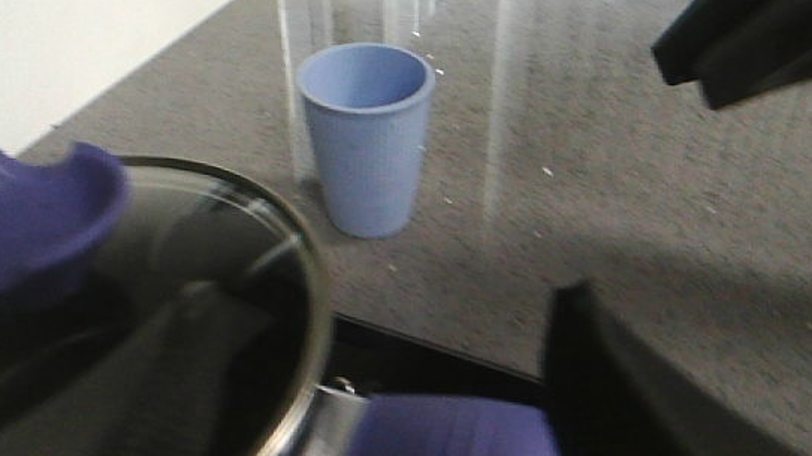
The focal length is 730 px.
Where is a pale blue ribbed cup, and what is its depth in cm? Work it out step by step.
Pixel: (365, 90)
Opposite edges: (366, 44), (366, 236)
Apparent size = 236 − 44 = 192 px
Actual size ≈ 12.7 cm
Distance from the camera = focal length × actual size ÷ apparent size = 730 × 12.7 ÷ 192 = 48.3 cm
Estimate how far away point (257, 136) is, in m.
0.579
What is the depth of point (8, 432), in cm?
7.3
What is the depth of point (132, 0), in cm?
64.3
